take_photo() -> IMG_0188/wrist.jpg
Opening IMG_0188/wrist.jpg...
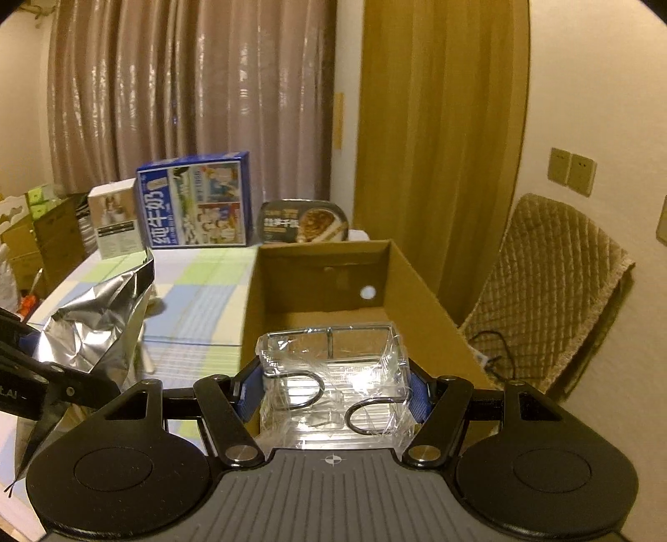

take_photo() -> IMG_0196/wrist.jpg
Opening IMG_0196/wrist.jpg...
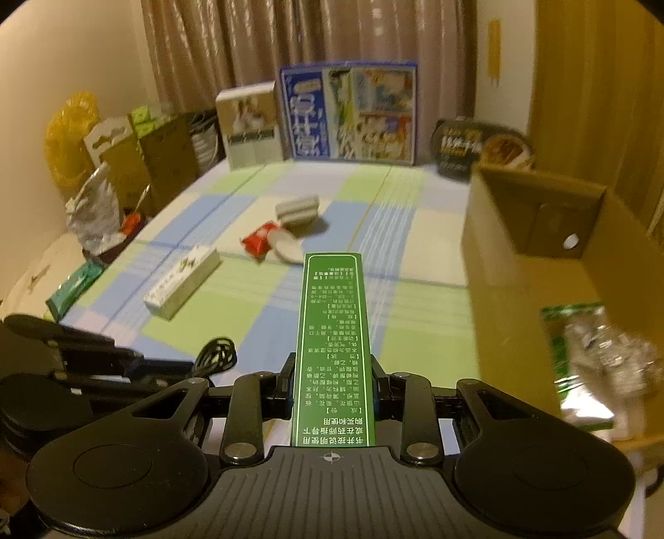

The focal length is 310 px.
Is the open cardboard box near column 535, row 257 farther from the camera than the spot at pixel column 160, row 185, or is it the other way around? The spot at pixel column 160, row 185
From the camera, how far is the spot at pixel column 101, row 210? 95.8 cm
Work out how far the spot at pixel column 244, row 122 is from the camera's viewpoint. 60.1 cm
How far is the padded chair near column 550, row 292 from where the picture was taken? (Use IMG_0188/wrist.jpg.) 60.6 cm
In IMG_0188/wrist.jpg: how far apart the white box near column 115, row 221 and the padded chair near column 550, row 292 109.2 cm
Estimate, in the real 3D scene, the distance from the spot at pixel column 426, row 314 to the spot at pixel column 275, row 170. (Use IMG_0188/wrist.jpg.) 139.1 cm
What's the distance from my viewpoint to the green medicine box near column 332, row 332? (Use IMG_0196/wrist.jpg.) 11.9 cm
